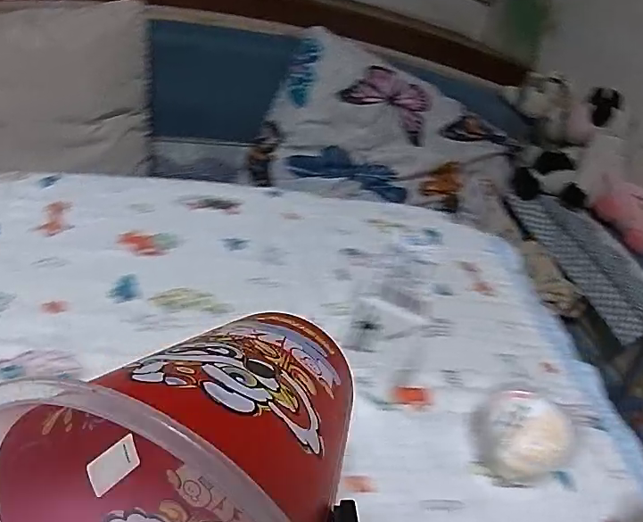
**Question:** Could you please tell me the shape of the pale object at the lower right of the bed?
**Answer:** Round

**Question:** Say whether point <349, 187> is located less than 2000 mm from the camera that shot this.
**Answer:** Yes.

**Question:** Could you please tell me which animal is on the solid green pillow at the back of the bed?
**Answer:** The patterned pillow is white, with butterflies

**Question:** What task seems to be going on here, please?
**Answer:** Possibly collecting items from the bed

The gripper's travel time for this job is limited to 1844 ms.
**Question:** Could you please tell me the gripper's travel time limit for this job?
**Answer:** 1844 ms

